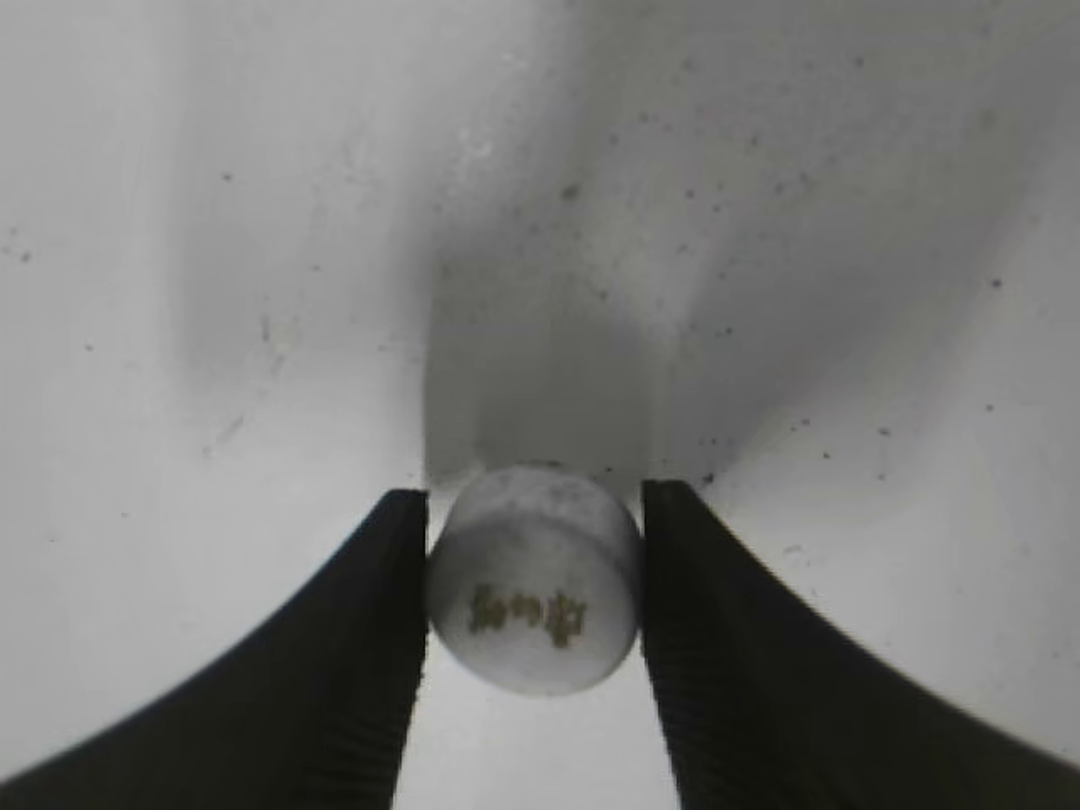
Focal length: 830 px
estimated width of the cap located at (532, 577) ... 28 mm
